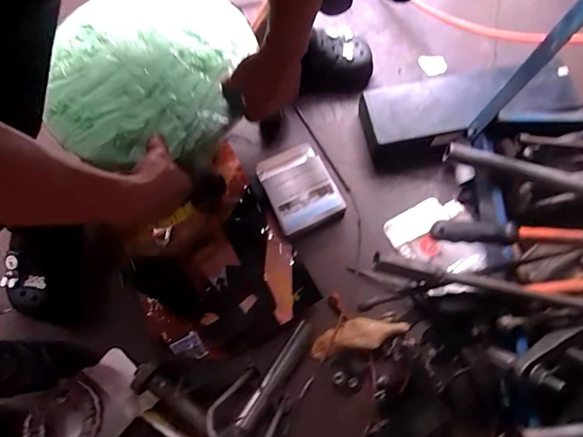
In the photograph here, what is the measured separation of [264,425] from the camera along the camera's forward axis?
0.57 meters

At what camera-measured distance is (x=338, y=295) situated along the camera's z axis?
0.62m

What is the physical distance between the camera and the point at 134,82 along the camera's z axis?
56.1 cm

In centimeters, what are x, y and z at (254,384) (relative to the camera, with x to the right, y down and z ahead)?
(-5.2, 23.6, 59.2)

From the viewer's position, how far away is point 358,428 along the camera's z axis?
1.894 ft

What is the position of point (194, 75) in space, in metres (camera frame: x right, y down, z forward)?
(-0.137, -0.203, 0.558)

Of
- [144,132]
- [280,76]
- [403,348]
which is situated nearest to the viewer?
[280,76]

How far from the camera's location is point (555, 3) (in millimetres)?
775

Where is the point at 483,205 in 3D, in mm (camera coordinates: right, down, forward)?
(289, -20, 598)

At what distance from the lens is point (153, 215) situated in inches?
19.52

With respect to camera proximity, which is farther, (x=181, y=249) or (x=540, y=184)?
(x=181, y=249)

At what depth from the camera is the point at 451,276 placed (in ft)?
1.49

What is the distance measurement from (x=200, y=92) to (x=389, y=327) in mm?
433

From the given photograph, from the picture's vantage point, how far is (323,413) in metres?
0.60

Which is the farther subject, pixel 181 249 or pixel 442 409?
pixel 181 249

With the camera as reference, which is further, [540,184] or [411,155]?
[411,155]

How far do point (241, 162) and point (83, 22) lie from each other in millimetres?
312

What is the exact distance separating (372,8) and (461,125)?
0.35 m

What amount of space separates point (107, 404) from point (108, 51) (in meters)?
0.50

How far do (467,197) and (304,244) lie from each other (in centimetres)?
28.7

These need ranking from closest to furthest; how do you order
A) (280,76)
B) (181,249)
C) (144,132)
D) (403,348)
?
(280,76) → (144,132) → (403,348) → (181,249)

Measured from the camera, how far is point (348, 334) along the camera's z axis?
24.16 inches

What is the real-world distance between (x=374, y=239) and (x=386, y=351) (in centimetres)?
16.8
